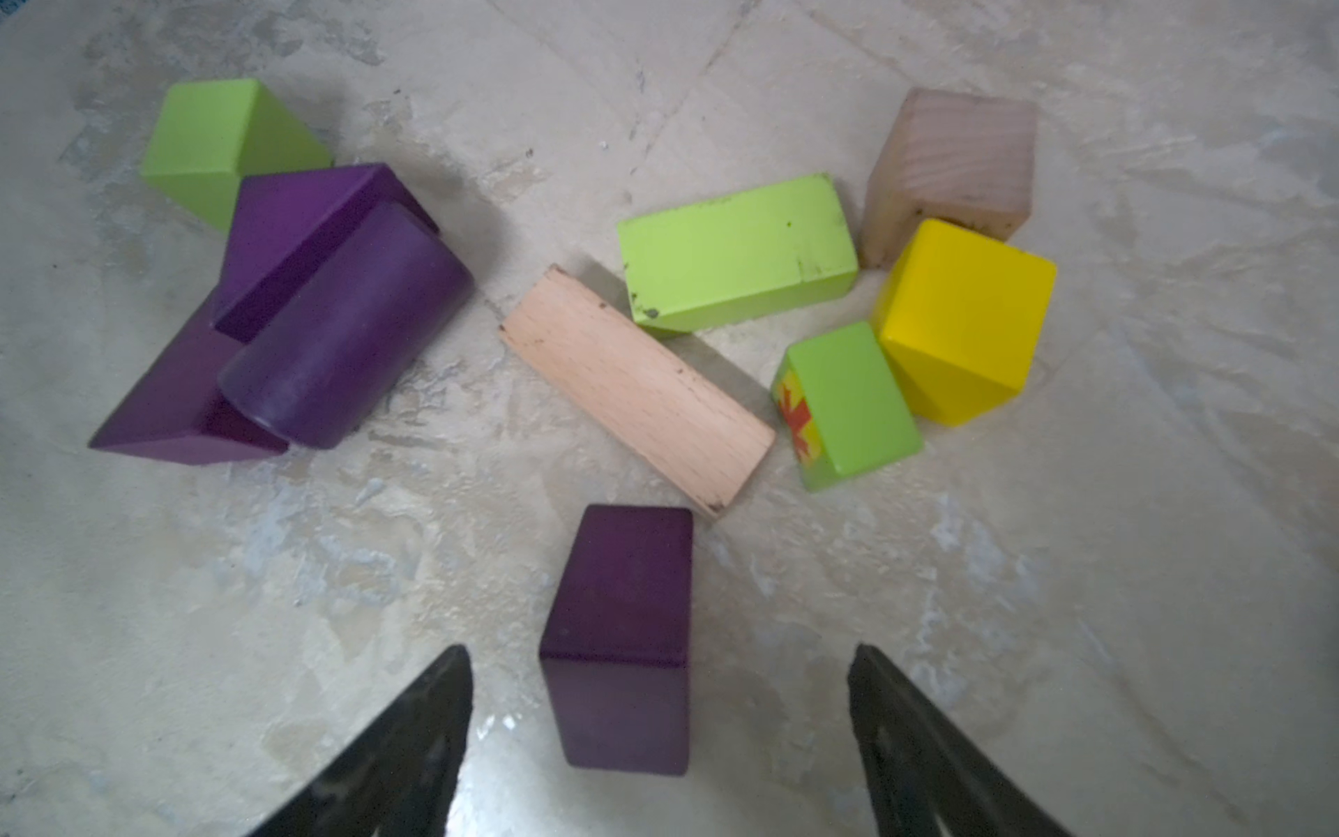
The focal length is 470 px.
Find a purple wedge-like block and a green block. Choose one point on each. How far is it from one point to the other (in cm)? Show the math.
Purple wedge-like block: at (616, 632), depth ≈ 9.4 cm
Green block: at (750, 254), depth ≈ 12.4 cm
Difference in the image plane ≈ 8.7 cm
Depth difference = 12.4 − 9.4 = 3.0 cm
Total distance = √(difference in the image plane² + depth difference²) = √(8.7² + 3.0²) = 9.2 cm
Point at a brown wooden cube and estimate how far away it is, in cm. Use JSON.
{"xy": [955, 164], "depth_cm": 10.9}
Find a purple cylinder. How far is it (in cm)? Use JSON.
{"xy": [323, 361], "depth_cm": 11.6}
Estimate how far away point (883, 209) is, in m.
0.118
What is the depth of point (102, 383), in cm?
14.9
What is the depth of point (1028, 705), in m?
0.108
